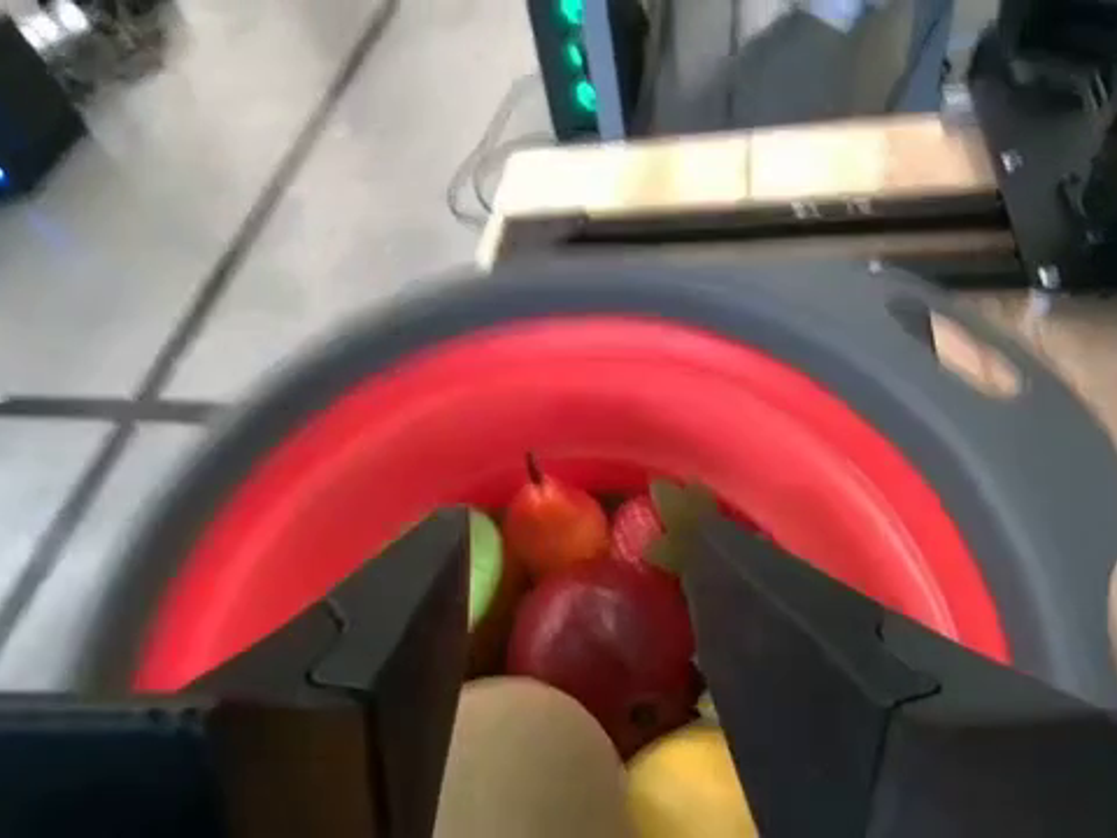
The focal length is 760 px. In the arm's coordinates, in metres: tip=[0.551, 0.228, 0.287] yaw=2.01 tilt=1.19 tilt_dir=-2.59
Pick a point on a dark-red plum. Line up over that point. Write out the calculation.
Dark-red plum: pixel (596, 641)
Spot straight below the gripper: (654, 753)
Offset right in the image ≈ -0.008 m
Offset up in the image ≈ 0.023 m
Image right, in the arm's axes = (cos(yaw), sin(yaw)) = (cos(2.01), sin(2.01)) = (-0.425, 0.905)
Image up, in the arm's axes = (-sin(yaw), cos(yaw)) = (-0.905, -0.425)
Move = offset right · image right + offset up · image up = -0.008 · (-0.425, 0.905) + 0.023 · (-0.905, -0.425) = (-0.017, -0.017) m
Target = tip + move = (0.551, 0.228) + (-0.017, -0.017) = (0.534, 0.211) m
Length of the move = √((-0.017)² + (-0.017)²) = 0.024 m
Lined up already (within 0.02 m)? 0.024 ≥ 0.02, so no
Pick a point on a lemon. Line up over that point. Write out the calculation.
Lemon: pixel (685, 787)
Spot straight below the gripper: (654, 753)
Offset right in the image ≈ 0.006 m
Offset up in the image ≈ -0.007 m
Image right, in the arm's axes = (cos(yaw), sin(yaw)) = (cos(2.01), sin(2.01)) = (-0.425, 0.905)
Image up, in the arm's axes = (-sin(yaw), cos(yaw)) = (-0.905, -0.425)
Move = offset right · image right + offset up · image up = 0.006 · (-0.425, 0.905) + (-0.007) · (-0.905, -0.425) = (0.004, 0.008) m
Target = tip + move = (0.551, 0.228) + (0.004, 0.008) = (0.555, 0.236) m
Length of the move = √(0.004² + 0.008²) = 0.009 m
Lined up already (within 0.02 m)? 0.009 < 0.02, so yes
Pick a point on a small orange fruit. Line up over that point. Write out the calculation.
Small orange fruit: pixel (555, 524)
Spot straight below the gripper: (654, 753)
Offset right in the image ≈ -0.016 m
Offset up in the image ≈ 0.057 m
Image right, in the arm's axes = (cos(yaw), sin(yaw)) = (cos(2.01), sin(2.01)) = (-0.425, 0.905)
Image up, in the arm's axes = (-sin(yaw), cos(yaw)) = (-0.905, -0.425)
Move = offset right · image right + offset up · image up = -0.016 · (-0.425, 0.905) + 0.057 · (-0.905, -0.425) = (-0.045, -0.039) m
Target = tip + move = (0.551, 0.228) + (-0.045, -0.039) = (0.506, 0.189) m
Length of the move = √((-0.045)² + (-0.039)²) = 0.060 m
Lined up already (within 0.02 m)? 0.060 ≥ 0.02, so no
